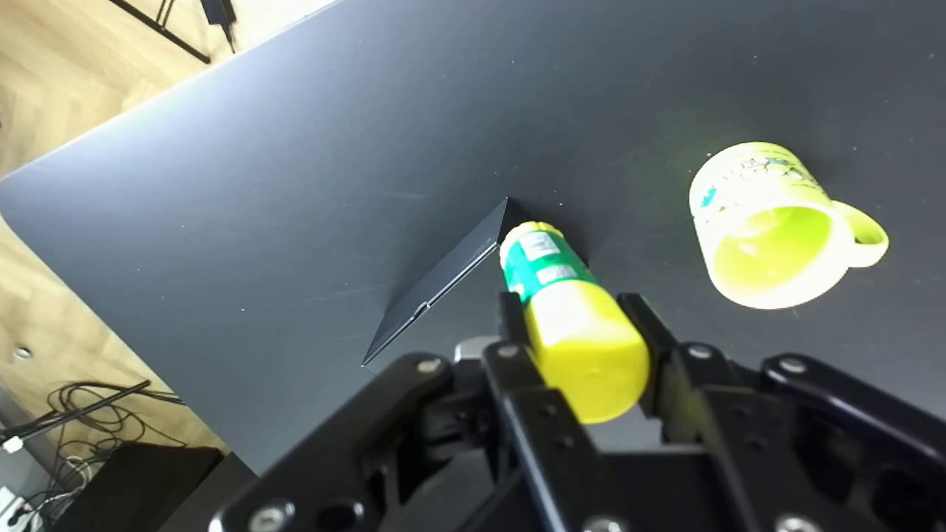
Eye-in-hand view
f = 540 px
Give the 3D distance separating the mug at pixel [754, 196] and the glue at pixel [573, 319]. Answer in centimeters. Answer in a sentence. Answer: I'd say 26.4 centimeters.
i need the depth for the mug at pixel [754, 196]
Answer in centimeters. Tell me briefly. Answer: Around 35.0 centimeters.
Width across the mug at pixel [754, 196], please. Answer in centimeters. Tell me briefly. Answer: 12.4 centimeters
